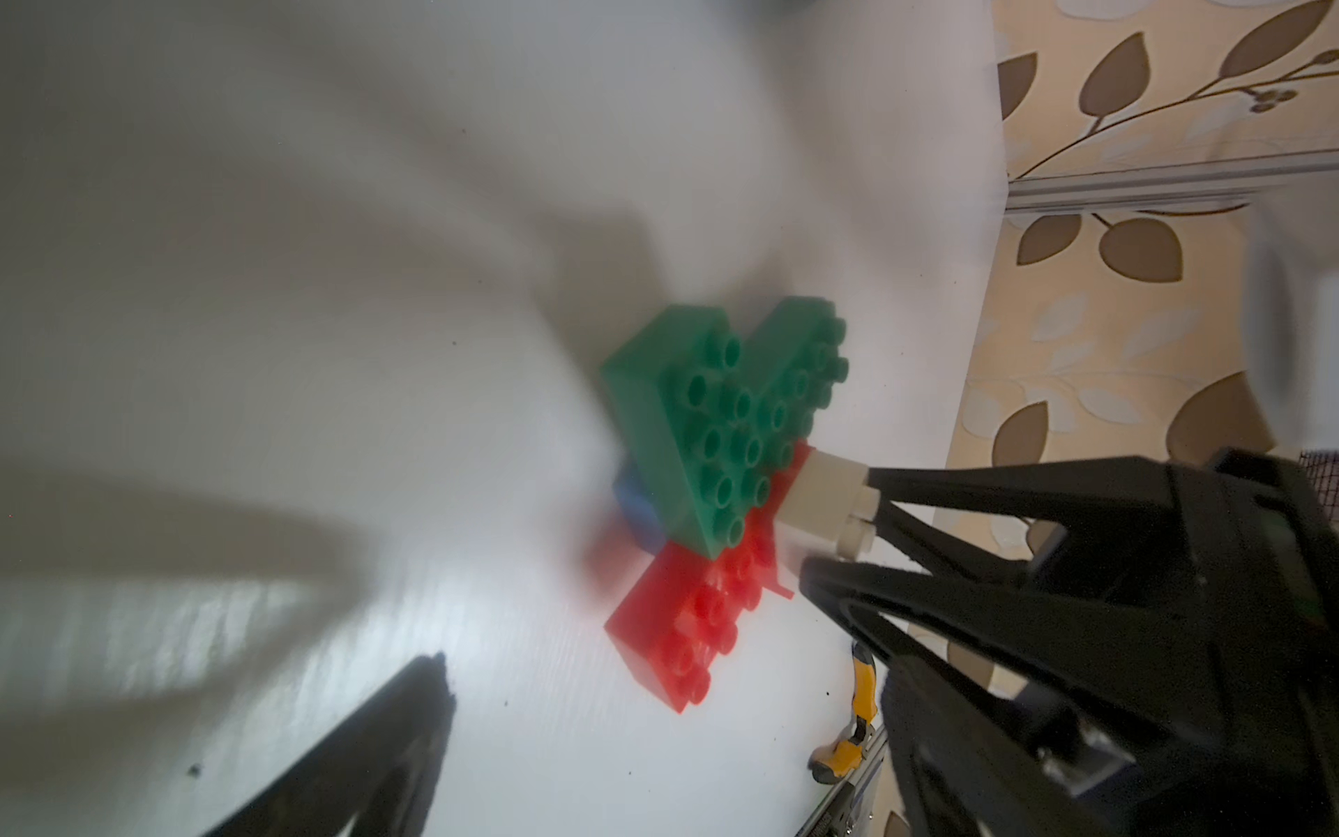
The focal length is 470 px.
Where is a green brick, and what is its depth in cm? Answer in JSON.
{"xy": [685, 411], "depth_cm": 12.2}
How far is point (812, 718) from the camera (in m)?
0.375
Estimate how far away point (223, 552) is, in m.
0.084
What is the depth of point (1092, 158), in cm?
58.3
